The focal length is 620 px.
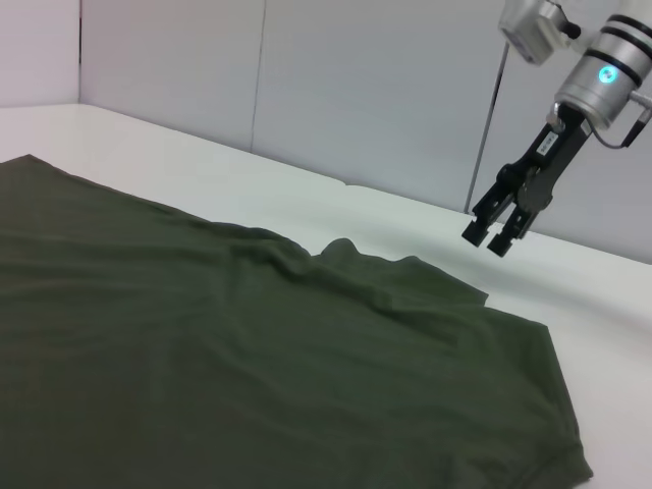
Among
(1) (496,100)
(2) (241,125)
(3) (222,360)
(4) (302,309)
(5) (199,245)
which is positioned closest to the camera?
(3) (222,360)

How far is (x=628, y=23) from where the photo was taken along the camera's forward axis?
505 mm

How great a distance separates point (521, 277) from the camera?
67.8 centimetres

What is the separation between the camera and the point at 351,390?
1.392ft

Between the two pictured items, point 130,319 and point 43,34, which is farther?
point 43,34

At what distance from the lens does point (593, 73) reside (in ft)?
1.685

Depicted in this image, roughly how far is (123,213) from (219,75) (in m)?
0.414

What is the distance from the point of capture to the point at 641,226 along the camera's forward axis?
0.790m

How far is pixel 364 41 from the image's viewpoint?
0.879m

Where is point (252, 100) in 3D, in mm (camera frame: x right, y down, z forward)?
(-106, -236, 988)

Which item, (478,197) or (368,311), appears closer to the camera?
(368,311)

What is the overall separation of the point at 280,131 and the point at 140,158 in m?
0.225

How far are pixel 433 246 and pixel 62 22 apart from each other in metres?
0.752

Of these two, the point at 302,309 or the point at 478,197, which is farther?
the point at 478,197

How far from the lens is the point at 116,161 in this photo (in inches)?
33.37

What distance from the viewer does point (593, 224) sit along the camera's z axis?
81.4 centimetres

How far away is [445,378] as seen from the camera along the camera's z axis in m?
0.456

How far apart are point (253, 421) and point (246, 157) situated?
0.661 m

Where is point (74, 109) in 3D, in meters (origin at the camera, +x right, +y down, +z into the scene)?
(-0.420, -0.240, 1.078)

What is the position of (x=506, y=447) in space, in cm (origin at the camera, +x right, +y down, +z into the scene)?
(11.7, 12.4, 38.9)

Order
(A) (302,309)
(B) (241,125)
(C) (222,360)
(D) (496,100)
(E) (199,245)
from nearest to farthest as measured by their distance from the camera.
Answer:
(C) (222,360) → (A) (302,309) → (E) (199,245) → (D) (496,100) → (B) (241,125)

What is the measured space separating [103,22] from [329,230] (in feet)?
2.055

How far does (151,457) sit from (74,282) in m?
0.220
